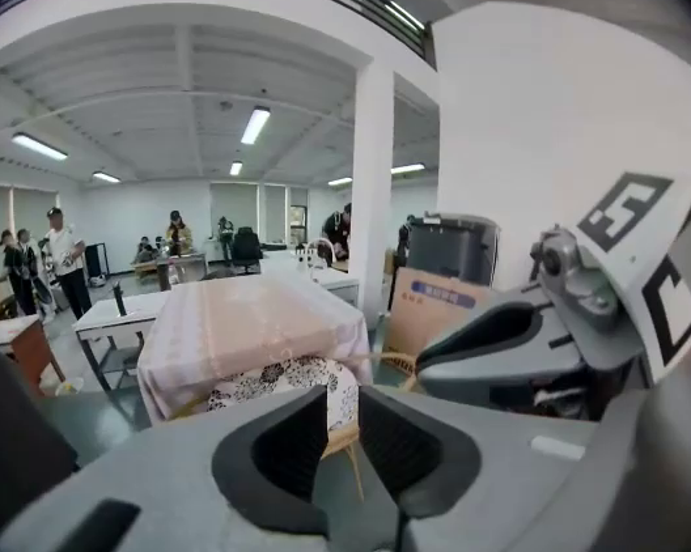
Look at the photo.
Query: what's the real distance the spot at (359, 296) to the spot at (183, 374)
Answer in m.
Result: 1.426m
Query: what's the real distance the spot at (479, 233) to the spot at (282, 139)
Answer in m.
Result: 3.797m
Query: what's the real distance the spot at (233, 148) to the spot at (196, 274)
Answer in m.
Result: 2.641m
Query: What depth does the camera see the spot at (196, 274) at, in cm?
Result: 289.9cm
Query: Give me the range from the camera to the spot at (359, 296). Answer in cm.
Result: 166.9cm
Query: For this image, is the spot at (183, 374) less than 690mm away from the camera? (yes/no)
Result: Yes
